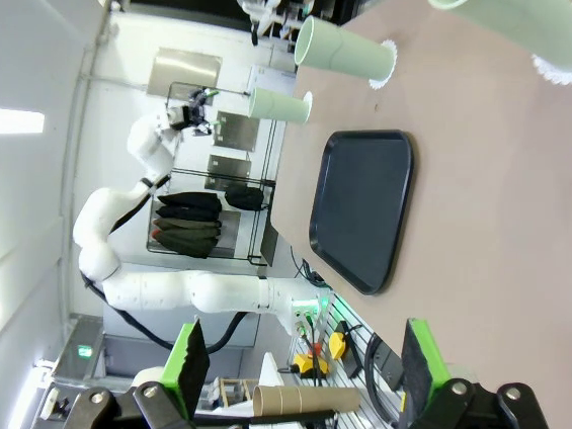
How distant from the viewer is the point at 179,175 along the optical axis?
420.9cm

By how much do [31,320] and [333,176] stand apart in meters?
3.711

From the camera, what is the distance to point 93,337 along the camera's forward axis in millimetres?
4125

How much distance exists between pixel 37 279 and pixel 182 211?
1.798 meters

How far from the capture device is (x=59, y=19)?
2.542 m

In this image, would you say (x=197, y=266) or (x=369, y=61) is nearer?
(x=369, y=61)

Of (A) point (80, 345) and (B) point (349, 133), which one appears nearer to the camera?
(B) point (349, 133)

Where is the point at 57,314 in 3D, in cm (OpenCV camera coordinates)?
(-275.9, 116.1, 368.6)

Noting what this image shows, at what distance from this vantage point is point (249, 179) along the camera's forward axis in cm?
445.7

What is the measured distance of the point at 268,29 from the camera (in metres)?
3.395

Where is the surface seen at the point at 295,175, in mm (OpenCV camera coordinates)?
(26, -111, 1036)

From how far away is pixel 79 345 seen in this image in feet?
12.986

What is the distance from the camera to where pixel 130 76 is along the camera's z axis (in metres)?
3.798

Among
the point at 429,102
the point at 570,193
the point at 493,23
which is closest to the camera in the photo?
the point at 493,23

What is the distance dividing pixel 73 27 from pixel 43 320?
307.2 cm

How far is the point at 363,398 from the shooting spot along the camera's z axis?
786mm

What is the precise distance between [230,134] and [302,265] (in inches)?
134.86

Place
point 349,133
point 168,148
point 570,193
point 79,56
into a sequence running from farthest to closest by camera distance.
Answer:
point 79,56 → point 168,148 → point 349,133 → point 570,193

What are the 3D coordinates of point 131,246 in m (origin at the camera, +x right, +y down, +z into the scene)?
(-1.910, 0.378, 4.227)

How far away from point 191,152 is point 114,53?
1.552m

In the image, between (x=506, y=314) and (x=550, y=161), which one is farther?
(x=506, y=314)

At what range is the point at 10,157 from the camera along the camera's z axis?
2384mm

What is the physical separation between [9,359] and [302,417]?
3258mm
